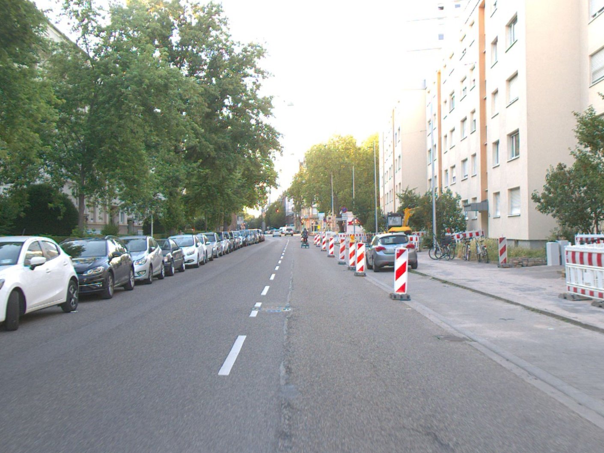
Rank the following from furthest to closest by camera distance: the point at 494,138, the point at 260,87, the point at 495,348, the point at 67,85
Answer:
the point at 260,87, the point at 494,138, the point at 67,85, the point at 495,348

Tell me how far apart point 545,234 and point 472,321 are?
73.1 ft

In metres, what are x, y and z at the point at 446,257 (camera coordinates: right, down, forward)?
(7.10, 1.46, 33.84)

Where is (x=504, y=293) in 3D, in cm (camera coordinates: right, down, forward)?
(471, 149, 1600)

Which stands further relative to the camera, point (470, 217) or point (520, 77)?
point (470, 217)

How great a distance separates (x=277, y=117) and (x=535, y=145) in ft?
92.9

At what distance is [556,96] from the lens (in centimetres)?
3224

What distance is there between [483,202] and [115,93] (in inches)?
890

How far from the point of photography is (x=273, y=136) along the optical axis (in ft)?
184

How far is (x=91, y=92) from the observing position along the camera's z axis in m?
30.2

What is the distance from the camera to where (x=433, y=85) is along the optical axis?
213 ft

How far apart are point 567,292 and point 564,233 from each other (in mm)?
13334

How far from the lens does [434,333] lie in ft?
35.3

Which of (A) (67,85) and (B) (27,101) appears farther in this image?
(A) (67,85)

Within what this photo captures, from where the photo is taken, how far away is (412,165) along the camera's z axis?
70217mm

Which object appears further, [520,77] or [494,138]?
[494,138]

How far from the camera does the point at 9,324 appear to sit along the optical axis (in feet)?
36.1

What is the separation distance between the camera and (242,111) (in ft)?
178

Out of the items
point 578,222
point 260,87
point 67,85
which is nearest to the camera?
point 578,222

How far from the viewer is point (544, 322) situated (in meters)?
11.5

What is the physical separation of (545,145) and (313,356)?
2711cm

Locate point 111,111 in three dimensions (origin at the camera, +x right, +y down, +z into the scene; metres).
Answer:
(-8.16, -4.68, 29.85)

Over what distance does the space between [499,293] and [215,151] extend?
40577mm
